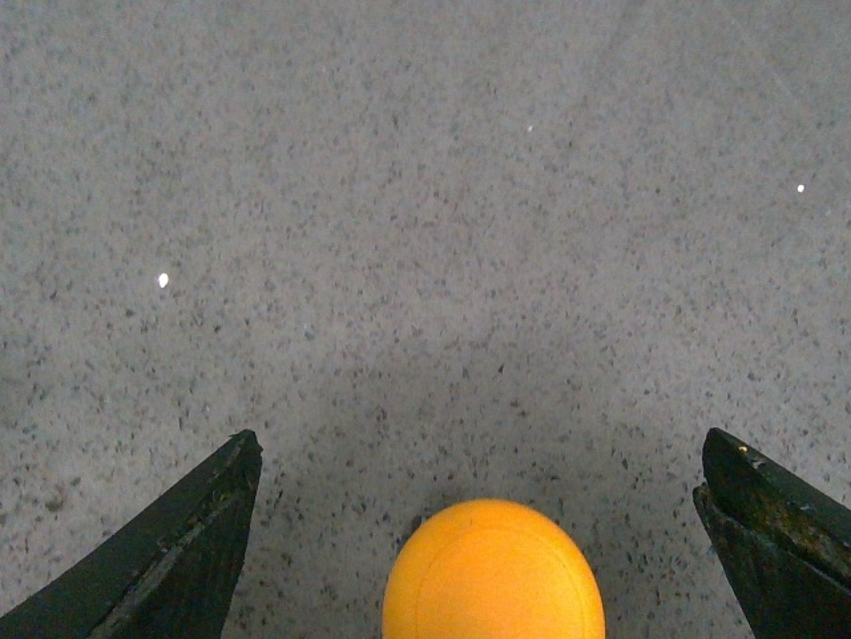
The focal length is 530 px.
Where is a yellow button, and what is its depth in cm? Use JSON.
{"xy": [488, 569], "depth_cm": 8.4}
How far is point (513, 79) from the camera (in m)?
0.277
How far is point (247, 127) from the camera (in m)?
0.238
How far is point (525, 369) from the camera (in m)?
0.192
